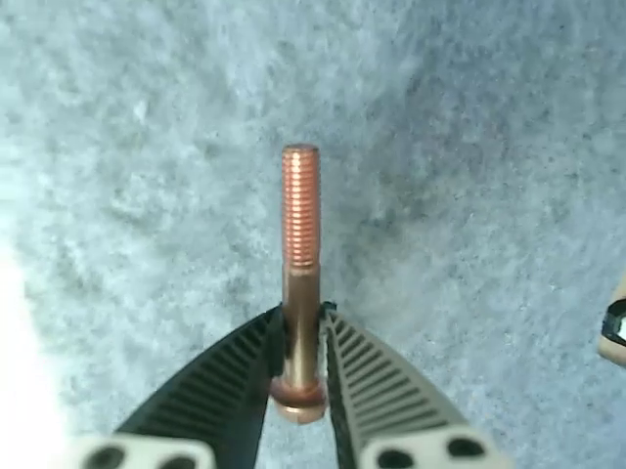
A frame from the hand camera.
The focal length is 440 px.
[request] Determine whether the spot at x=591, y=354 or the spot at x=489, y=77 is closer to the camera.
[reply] The spot at x=489, y=77.
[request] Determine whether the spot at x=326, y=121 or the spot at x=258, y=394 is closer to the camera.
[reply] The spot at x=258, y=394.
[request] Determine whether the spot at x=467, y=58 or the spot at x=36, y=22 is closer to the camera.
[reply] The spot at x=36, y=22.
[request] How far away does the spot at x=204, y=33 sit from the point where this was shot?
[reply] 11.5 centimeters.
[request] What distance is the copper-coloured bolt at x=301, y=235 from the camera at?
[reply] 11.6 centimeters.
